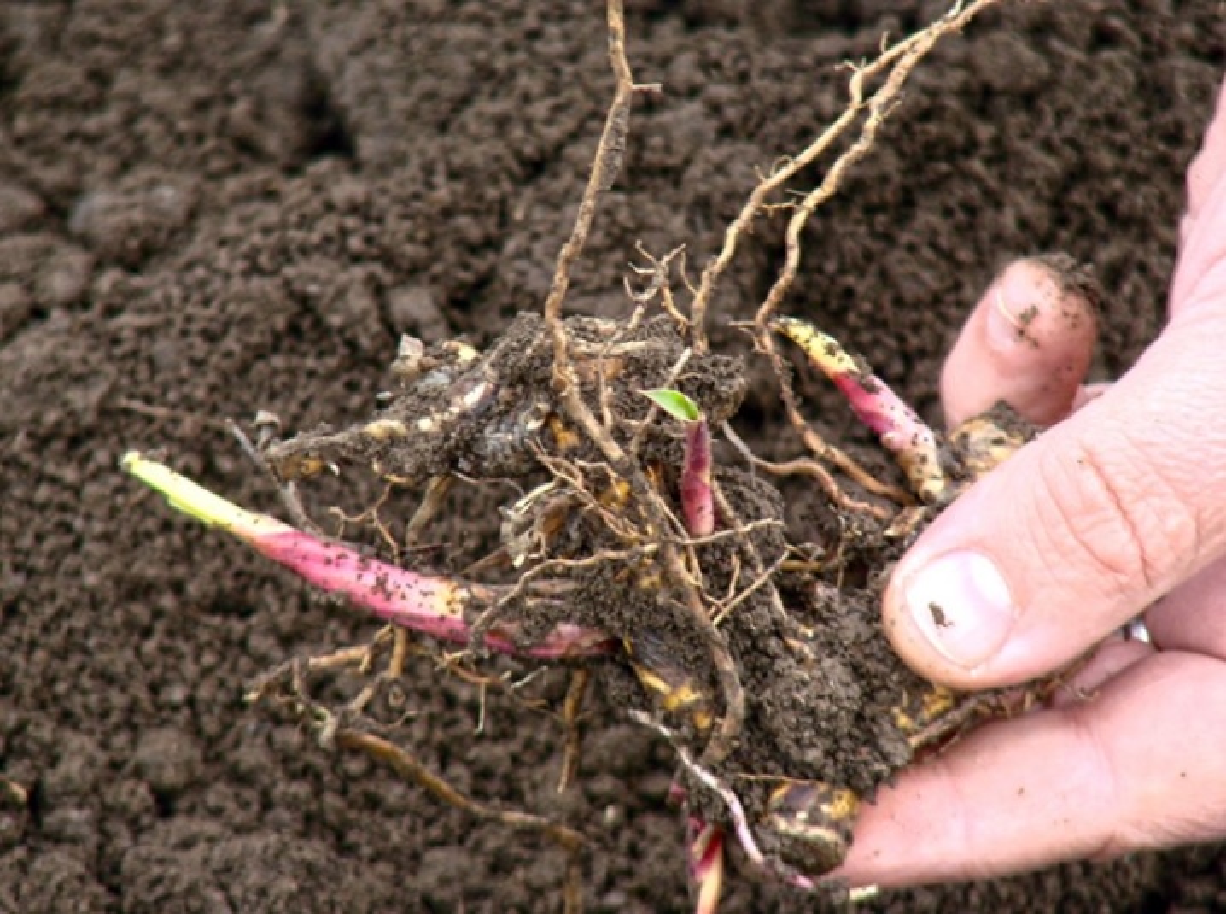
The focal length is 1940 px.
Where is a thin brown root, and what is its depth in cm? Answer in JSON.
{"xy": [453, 793], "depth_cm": 28.2}
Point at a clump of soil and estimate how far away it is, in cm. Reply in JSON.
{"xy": [641, 595], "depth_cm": 25.7}
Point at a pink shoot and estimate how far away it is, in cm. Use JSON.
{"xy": [364, 574], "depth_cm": 25.9}
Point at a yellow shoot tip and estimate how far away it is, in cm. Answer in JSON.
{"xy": [200, 499], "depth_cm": 25.7}
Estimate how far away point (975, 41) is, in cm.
34.2
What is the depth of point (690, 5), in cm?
35.0
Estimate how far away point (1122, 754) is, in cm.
27.5
